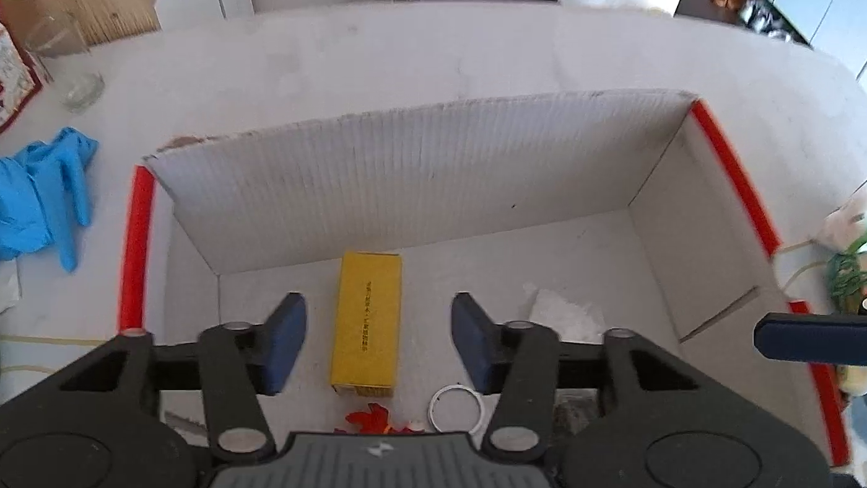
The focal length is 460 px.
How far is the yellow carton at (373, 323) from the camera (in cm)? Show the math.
Physical size ~ 3.2 cm
Edge pixels: (334, 321), (400, 326)
Size in pixels = sqrt((400 - 334)**2 + (326 - 321)**2) = 66 px
Depth = focal length * physical size / size in pixels = 460 * 3.2 / 66 = 22.3 cm
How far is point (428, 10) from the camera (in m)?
0.42
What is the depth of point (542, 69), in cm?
37.5
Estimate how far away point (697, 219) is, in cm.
21.4
